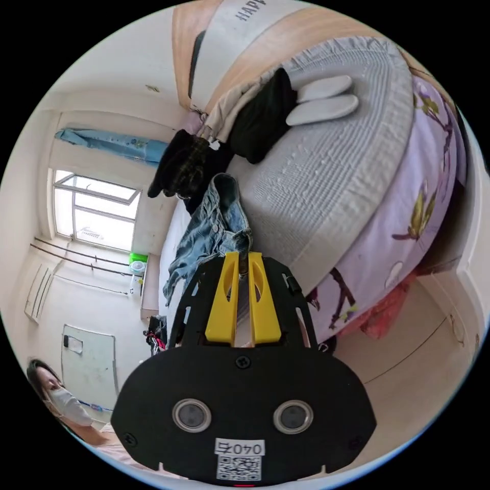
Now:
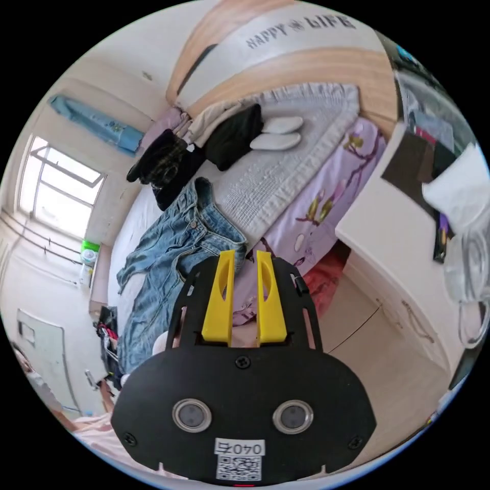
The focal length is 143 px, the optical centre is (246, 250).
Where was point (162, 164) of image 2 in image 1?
[183, 171]
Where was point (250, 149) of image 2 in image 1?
[289, 127]
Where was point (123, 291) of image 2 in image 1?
[170, 302]
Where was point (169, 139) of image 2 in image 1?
[185, 141]
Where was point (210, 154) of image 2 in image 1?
[236, 146]
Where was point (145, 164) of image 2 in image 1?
[163, 174]
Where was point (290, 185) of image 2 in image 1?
[372, 171]
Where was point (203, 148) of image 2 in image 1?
[228, 142]
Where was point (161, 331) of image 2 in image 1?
hidden
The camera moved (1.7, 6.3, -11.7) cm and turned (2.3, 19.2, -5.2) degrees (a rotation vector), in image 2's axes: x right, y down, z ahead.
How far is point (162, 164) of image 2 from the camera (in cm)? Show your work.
Same point in image 1: (183, 171)
Lens distortion: too large to triangulate
Depth by eye ~ 49.6 cm
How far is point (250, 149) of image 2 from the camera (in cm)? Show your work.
Same point in image 1: (289, 127)
Lens distortion: too large to triangulate
Depth by eye ~ 39.4 cm
